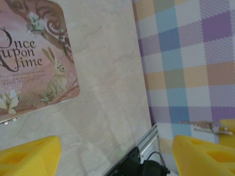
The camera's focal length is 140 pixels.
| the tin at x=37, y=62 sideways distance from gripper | left 124 mm |
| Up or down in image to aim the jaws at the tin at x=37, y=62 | up |
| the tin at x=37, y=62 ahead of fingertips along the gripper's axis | 154 mm |
